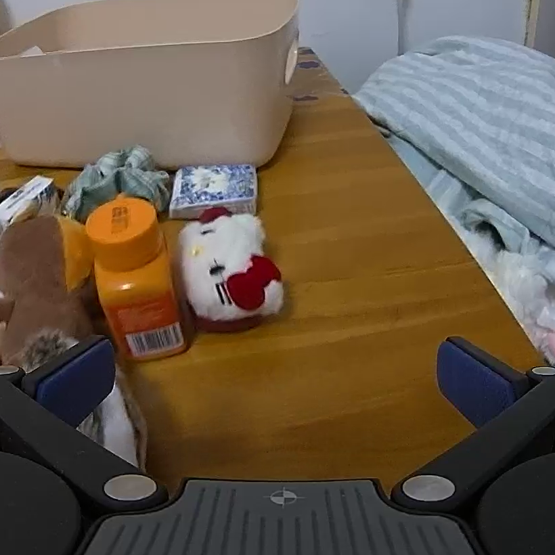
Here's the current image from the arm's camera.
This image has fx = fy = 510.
If you numbered the orange bottle at (137, 283) and the red bow from left to right, which would get number 1: the orange bottle at (137, 283) or the red bow?
the orange bottle
If a bug swapped left and right in a detector, which object would it wrongly call the right one, the red bow or the orange bottle at (137, 283)?
the orange bottle
